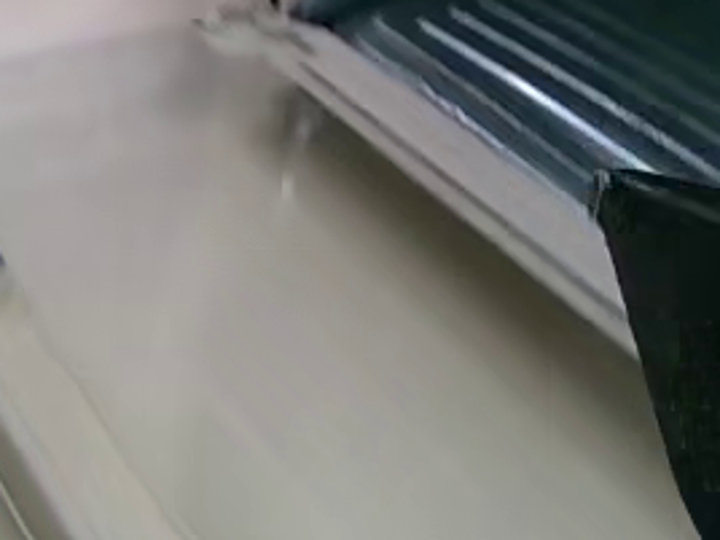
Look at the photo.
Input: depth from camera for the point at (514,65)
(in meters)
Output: 0.332 m
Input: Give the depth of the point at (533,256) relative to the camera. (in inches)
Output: 10.6 in
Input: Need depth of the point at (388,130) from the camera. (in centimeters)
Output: 29.5 cm
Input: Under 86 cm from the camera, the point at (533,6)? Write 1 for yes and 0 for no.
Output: 1
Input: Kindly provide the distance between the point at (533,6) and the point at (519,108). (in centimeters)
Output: 7.3 cm
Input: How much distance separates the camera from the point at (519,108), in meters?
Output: 0.312 m
